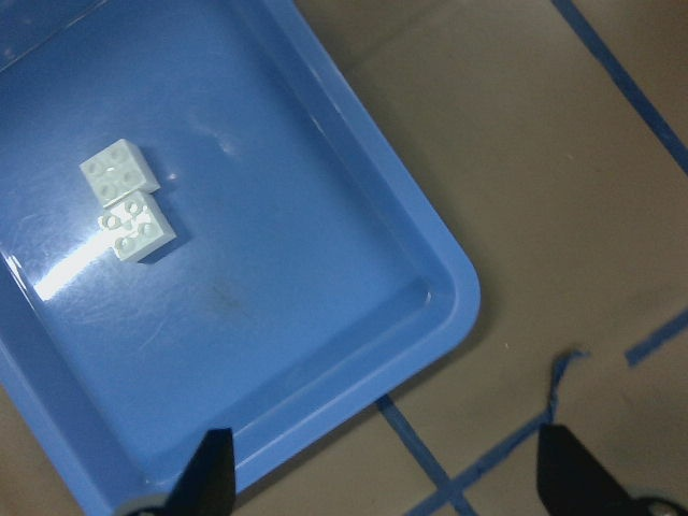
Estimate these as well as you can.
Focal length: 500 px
* **jaw tips to the block at (118, 171) forward along the gripper's pointing direction:** 15.3cm.
* **the block at (118, 171) offset from gripper (L/R):** Left 15.0cm.
* **three-part gripper move to the shallow blue plastic tray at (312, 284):** Left 3.4cm, up 2.4cm, forward 15.7cm.
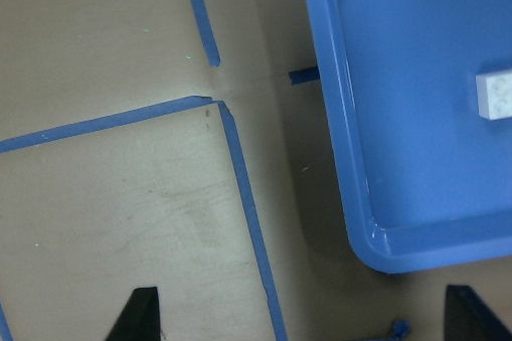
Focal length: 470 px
* **jaw tips to the block forward along the gripper's pointing direction:** 19.6cm.
* **the block offset from gripper (L/R):** Right 16.1cm.
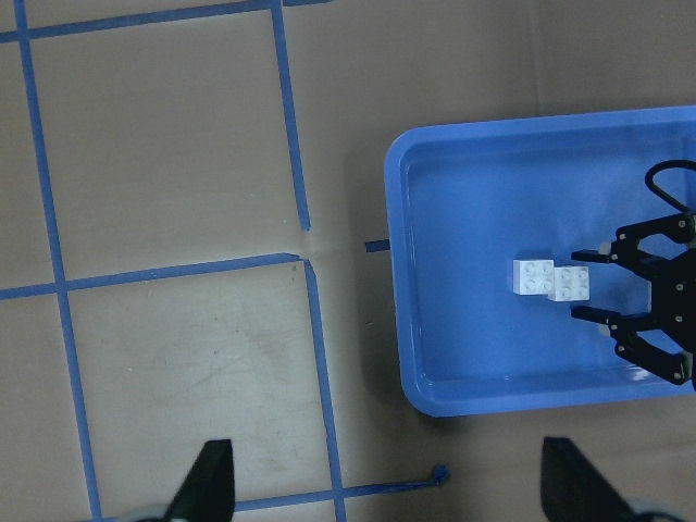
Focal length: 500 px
* **jaw tips to the shallow blue plastic tray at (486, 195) forward along the gripper's pointing direction:** 33.9cm.
* **the shallow blue plastic tray offset from gripper (L/R):** Right 11.6cm.
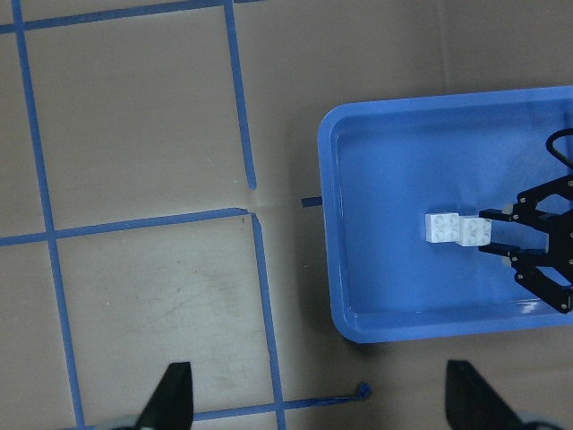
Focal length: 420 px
* **jaw tips to the block at (442, 226) forward along the gripper's pointing direction:** 31.3cm.
* **the shallow blue plastic tray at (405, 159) offset from gripper (L/R):** Right 12.0cm.
